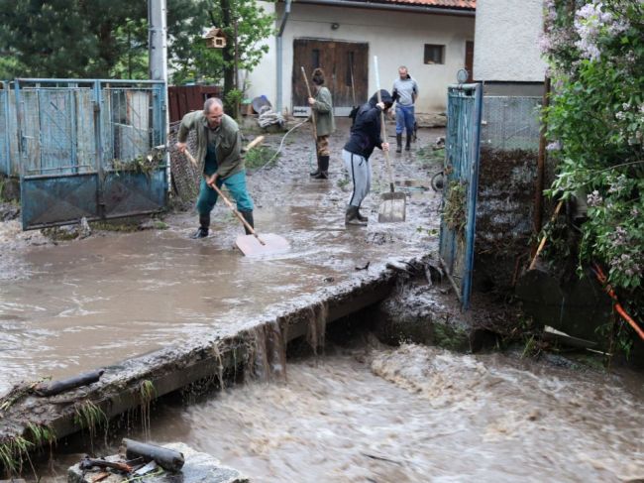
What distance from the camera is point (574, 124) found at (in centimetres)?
579

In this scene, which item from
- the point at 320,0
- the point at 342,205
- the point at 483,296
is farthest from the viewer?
the point at 320,0

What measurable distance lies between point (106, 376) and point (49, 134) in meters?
5.12

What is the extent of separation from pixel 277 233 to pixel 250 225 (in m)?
0.52

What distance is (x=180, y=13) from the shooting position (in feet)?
43.0

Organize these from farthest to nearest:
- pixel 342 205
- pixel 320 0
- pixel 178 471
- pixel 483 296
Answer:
pixel 320 0 > pixel 342 205 > pixel 483 296 > pixel 178 471

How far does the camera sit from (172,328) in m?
5.78

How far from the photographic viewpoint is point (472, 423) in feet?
18.6

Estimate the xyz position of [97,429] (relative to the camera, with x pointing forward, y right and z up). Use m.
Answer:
(4.77, -1.34, -1.13)

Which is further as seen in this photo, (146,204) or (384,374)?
(146,204)

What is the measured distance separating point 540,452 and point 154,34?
7.42 m

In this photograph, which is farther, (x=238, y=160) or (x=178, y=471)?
(x=238, y=160)

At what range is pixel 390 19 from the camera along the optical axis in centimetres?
2019

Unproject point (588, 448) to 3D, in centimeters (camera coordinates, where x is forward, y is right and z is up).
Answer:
(530, 177, -138)

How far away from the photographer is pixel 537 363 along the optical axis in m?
6.66

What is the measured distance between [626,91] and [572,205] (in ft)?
5.10

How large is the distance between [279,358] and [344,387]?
0.61 m

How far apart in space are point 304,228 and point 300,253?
1.30 meters

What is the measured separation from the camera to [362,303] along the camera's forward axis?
7020mm

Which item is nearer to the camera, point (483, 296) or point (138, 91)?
point (483, 296)

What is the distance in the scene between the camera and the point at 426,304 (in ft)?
23.1

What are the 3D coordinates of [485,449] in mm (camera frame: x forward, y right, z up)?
(5285, 1087, -1379)

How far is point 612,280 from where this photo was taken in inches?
228
